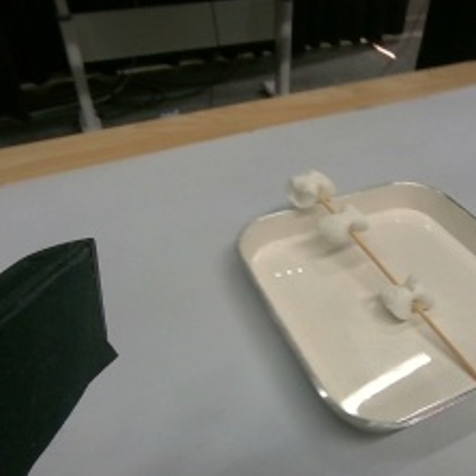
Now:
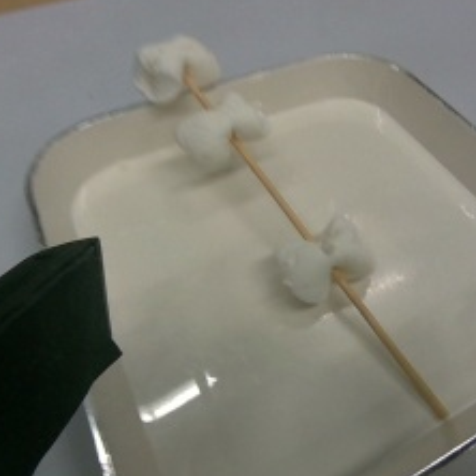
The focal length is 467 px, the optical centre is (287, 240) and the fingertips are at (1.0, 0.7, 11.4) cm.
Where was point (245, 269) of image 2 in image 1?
[359, 303]
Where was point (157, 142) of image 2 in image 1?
[295, 230]
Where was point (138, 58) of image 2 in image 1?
[291, 183]
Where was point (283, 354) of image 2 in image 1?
[387, 347]
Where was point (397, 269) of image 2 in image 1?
[447, 307]
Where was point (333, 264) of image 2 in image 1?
[414, 298]
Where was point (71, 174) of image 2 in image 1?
[252, 246]
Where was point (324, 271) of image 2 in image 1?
[409, 302]
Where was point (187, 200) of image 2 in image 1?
[318, 265]
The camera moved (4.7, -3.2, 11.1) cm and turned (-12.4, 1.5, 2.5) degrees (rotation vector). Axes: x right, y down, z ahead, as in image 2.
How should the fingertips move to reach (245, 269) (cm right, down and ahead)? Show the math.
Match in image 1: (359, 303)
Lens distortion: small
With the camera's turn undone = (359, 303) rotated by (12.4, -1.5, -2.5) degrees = (347, 199)
Disparity in x = 347 − 245 = 102 px
Pixels from centre = 347 − 287 = 60 px
Depth = (focal length × move right − pixels from centre × move ahead) / disparity = (467 × 4.7 − 60 × 11.1) / 102 = (2194.9 − 666) / 102 = 1528.9 / 102 = 15.0 cm
Right of the camera = (x − centre x) × depth / focal length = (245 − 287) × 15.0 / 467 = -1.3 cm
Down from the camera = (y − centre y) × depth / focal length = (269 − 240) × 15.0 / 467 = 0.9 cm
Offset = (right, down, depth) − fingertips = (-1.3, 0.9, 15.0) − (1.0, 0.7, 11.4) = (-2.3, 0.2, 3.6) cm
Would closing now pinch that exact spot? no
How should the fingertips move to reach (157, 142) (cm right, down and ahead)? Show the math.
Match in image 1: (295, 230)
Lens distortion: small
With the camera's turn undone = (295, 230) rotated by (12.4, -1.5, -2.5) degrees = (280, 127)
Disparity in x = 280 − 157 = 123 px
Pixels from centre = 280 − 287 = -7 px
Depth = (focal length × move right − pixels from centre × move ahead) / disparity = (467 × 4.7 − (-7) × 11.1) / 123 = (2194.9 − (-77.7)) / 123 = 2272.6 / 123 = 18.5 cm
Right of the camera = (x − centre x) × depth / focal length = (157 − 287) × 18.5 / 467 = -5.1 cm
Down from the camera = (y − centre y) × depth / focal length = (142 − 240) × 18.5 / 467 = -3.9 cm
Offset = (right, down, depth) − fingertips = (-5.1, -3.9, 18.5) − (1.0, 0.7, 11.4) = (-6.1, -4.6, 7.1) cm
Would closing now pinch that exact spot? no
